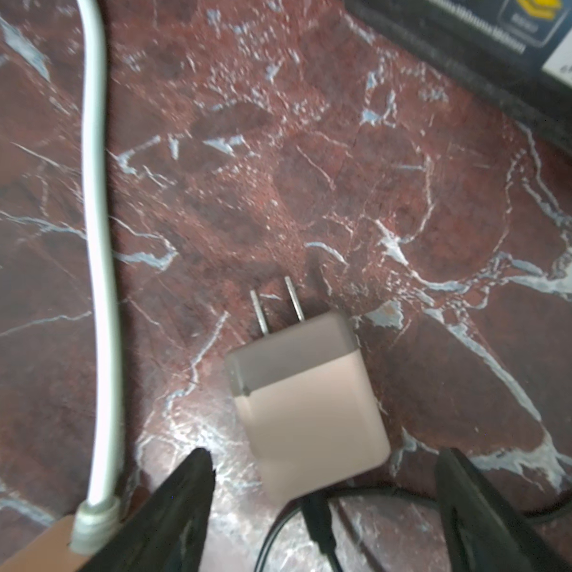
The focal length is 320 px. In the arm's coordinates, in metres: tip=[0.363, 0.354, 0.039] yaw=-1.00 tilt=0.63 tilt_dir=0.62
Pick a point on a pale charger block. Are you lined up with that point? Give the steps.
Pale charger block: pixel (304, 396)
Going straight down, the gripper lands at: (325, 462)
Offset right in the picture ≈ -0.006 m
Offset up in the picture ≈ 0.018 m
Picture right, in the arm's axes = (cos(yaw), sin(yaw)) = (cos(-1.00), sin(-1.00)) = (0.540, -0.841)
Picture up, in the arm's axes = (-sin(yaw), cos(yaw)) = (0.841, 0.540)
Move = offset right * picture right + offset up * picture up = -0.006 * (0.540, -0.841) + 0.018 * (0.841, 0.540) = (0.012, 0.015) m
New position = tip + move = (0.363, 0.354) + (0.012, 0.015) = (0.375, 0.369) m
Distance to move = sqrt(0.012^2 + 0.015^2) = 0.019 m
Lined up (within 0.02 m)? 0.019 < 0.02, so yes
